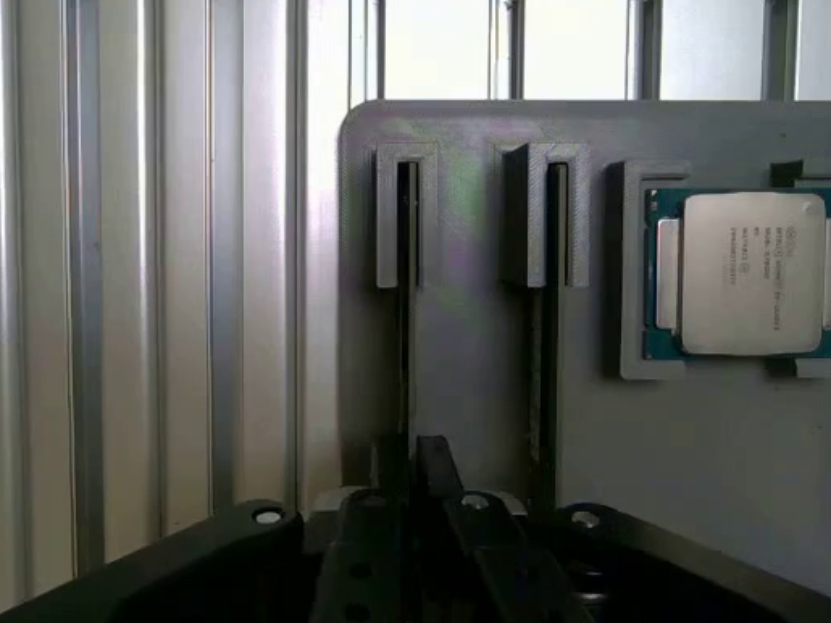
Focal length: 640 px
How wide is the processor chip at column 744, row 273, so I know how far to open the claw (cm)? About 3.9cm
What distance is the processor chip at column 744, row 273 from the camera at (cm)? About 16.2cm
Depth of the grey holder at column 471, row 365 from the viewer (cm)? About 17.7cm
In three-dimensional space, how far apart are the processor chip at column 744, row 273 and the ram at column 404, row 283 (cm)? About 8.8cm
